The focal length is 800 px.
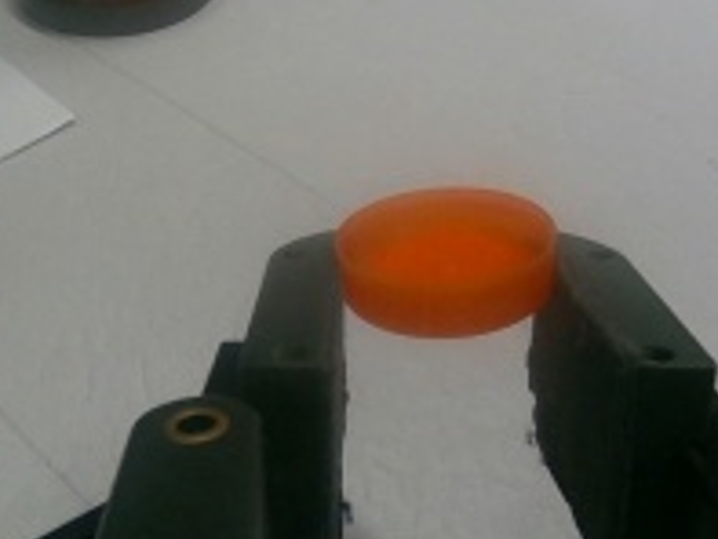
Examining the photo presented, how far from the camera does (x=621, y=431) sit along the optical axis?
0.073m

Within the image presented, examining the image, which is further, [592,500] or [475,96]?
[475,96]

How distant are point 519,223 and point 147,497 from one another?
62mm

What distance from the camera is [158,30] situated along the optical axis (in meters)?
0.260

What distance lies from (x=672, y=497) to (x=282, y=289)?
0.046 metres

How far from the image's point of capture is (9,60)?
24.7 cm

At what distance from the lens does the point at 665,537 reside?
75mm

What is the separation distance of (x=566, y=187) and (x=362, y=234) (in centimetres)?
11.9

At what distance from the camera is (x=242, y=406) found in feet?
0.240

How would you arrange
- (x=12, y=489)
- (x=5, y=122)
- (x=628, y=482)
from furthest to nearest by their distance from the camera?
(x=5, y=122) > (x=12, y=489) > (x=628, y=482)

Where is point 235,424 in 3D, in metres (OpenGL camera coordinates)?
(-0.011, -0.014, -0.070)

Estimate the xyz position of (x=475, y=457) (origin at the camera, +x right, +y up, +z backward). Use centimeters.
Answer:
(2.3, -3.7, -15.8)

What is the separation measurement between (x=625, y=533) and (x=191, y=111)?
187mm

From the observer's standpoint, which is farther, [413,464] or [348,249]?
[413,464]

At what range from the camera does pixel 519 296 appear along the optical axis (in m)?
0.094

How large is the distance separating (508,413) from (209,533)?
0.381 feet

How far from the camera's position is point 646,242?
0.200 m

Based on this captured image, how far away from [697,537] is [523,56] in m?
0.206

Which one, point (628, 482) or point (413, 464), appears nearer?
point (628, 482)

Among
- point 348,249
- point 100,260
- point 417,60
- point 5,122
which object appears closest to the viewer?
point 348,249

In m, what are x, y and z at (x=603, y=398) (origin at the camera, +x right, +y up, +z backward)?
(0.024, -0.013, -0.077)

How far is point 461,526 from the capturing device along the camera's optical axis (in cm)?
14.8

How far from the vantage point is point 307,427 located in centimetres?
7.4
